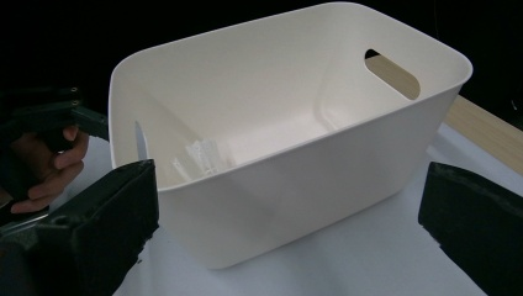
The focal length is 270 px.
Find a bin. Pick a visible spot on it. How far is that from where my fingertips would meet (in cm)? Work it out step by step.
Where the fingertips would meet: pixel (282, 168), depth ≈ 11.2 cm
Bin: pixel (296, 179), depth ≈ 17.7 cm
Ahead = object depth − fingertip depth = 17.7 − 11.2 = 6.5 cm
Right of the fingertips ≈ 1.5 cm
Down from the fingertips ≈ 1.2 cm
Distance = √(ahead² + right² + down²) = √(6.5² + 1.5² + 1.2²) = 6.8 cm
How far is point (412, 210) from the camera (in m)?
0.271
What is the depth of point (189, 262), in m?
0.261
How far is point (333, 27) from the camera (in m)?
0.313
